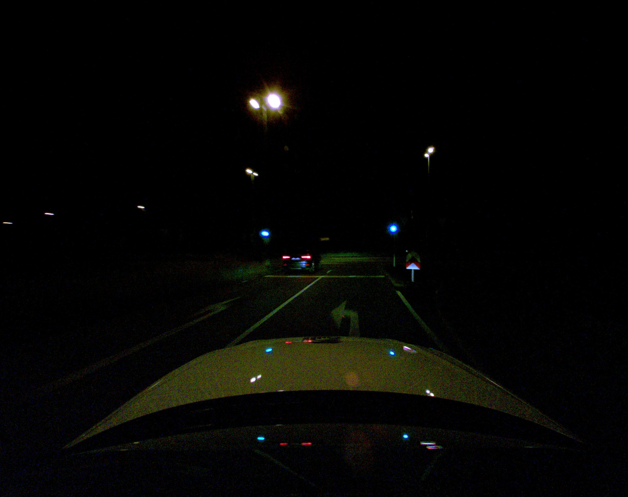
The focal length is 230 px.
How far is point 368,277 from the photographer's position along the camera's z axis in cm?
1150

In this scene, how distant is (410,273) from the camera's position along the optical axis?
458 inches

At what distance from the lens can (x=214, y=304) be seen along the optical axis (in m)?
6.25

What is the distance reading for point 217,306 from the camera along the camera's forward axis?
608 centimetres

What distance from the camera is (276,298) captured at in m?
7.10

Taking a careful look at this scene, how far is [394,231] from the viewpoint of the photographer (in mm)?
39565

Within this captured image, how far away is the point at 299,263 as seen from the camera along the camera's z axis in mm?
13437

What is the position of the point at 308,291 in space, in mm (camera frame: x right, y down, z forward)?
(-343, 1521, 8211)

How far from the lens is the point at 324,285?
9.48 meters

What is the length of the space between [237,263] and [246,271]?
0.74 meters

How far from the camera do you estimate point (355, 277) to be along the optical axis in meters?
11.5

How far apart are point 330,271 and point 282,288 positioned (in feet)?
19.0

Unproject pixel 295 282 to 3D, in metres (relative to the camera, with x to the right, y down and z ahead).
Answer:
(-1.02, 1.53, 10.37)

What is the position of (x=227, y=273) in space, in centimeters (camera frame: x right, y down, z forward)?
(-382, 109, 990)

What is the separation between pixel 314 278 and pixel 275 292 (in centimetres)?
359
